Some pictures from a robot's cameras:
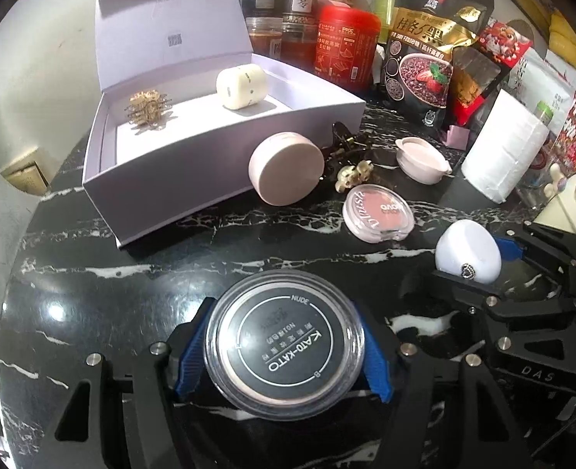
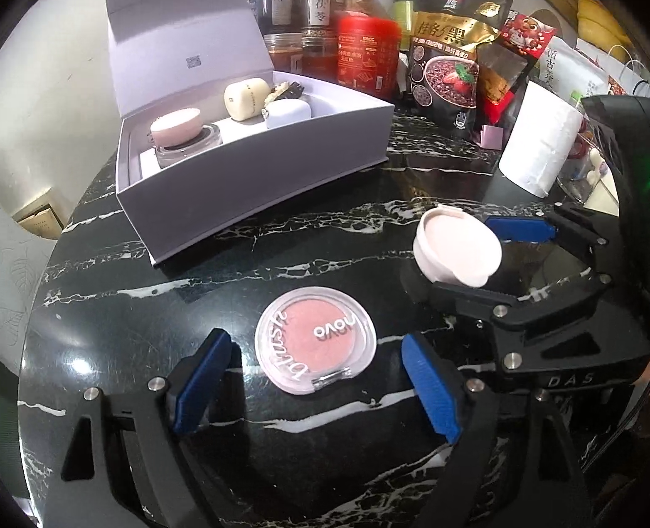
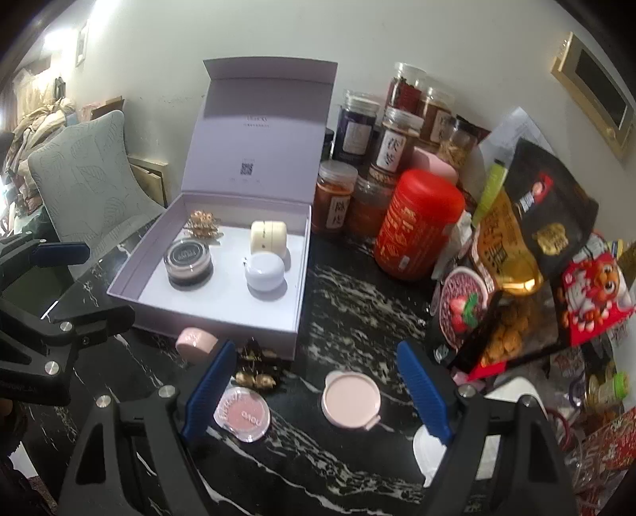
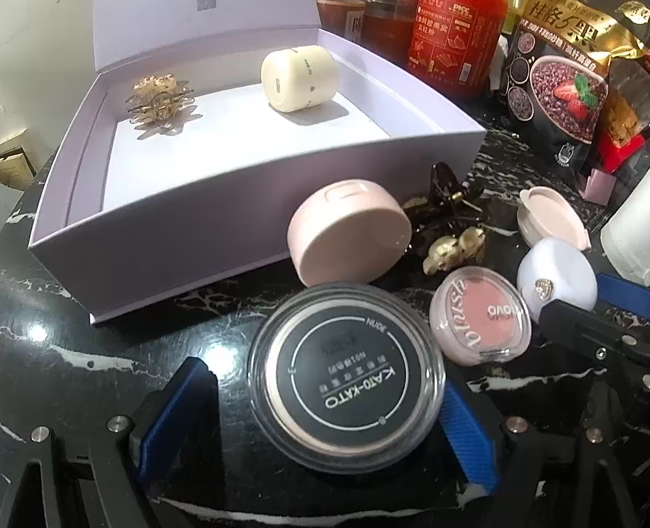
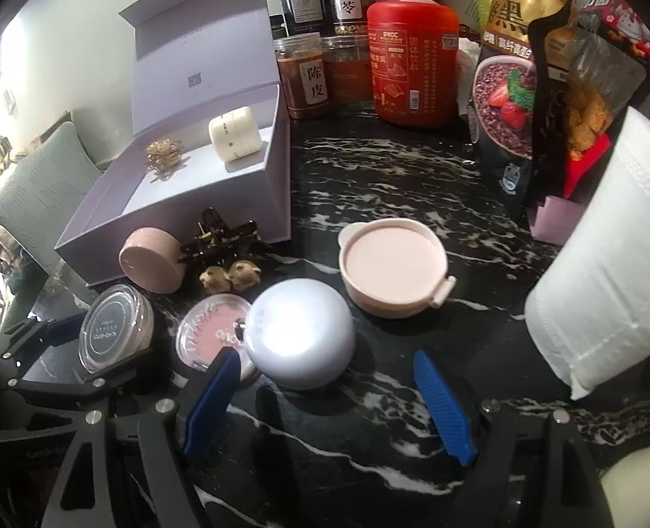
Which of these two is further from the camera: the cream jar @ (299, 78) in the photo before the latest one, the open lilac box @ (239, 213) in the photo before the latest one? The cream jar
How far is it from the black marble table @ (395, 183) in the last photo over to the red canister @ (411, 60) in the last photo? 14.2 cm
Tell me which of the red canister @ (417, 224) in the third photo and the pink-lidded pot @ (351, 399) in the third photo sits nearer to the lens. The pink-lidded pot
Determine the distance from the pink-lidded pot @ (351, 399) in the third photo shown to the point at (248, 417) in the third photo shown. 10.1 cm
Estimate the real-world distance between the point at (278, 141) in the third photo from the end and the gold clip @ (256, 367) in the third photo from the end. 32.1 cm
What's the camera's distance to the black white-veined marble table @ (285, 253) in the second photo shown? 15.5 cm
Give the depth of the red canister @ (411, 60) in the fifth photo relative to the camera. 20.6 cm
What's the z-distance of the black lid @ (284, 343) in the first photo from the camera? 8.4 cm
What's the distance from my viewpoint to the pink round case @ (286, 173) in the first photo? 14.8 cm
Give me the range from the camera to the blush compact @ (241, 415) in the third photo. 19.5 cm
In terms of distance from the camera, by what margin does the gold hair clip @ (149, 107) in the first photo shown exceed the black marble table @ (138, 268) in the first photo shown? 8.0 cm
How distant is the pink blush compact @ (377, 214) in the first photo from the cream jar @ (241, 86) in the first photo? 19.7 cm
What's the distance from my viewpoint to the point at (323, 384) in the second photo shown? 10.5 cm
